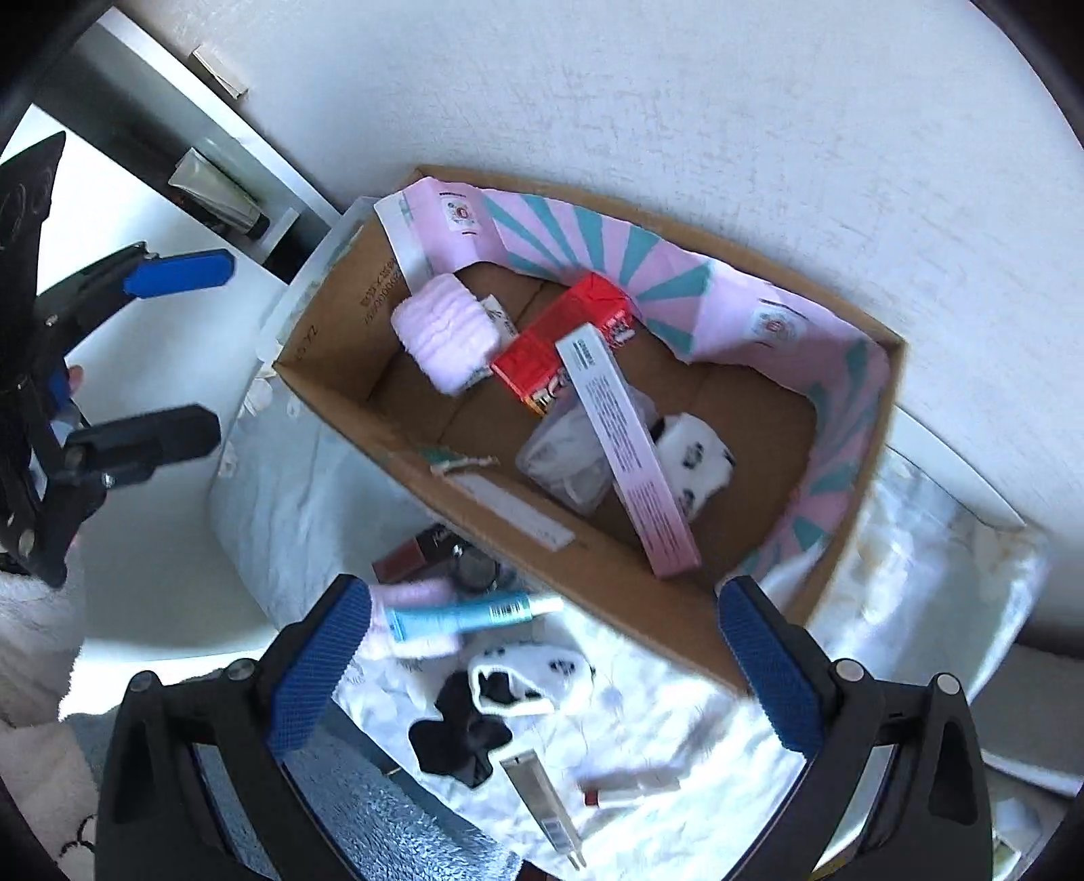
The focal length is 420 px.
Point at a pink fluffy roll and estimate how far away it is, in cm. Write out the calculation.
Pixel: (442, 325)
Endpoints: (415, 359), (482, 305)
Apparent size = √((482 − 415)² + (359 − 305)²) = 86 px
Actual size ≈ 5.6 cm
Distance = focal length × actual size ÷ apparent size = 420 × 5.6 ÷ 86 = 27.3 cm
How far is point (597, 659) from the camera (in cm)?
22.9
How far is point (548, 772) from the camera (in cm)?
22.1
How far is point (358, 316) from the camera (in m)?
0.27
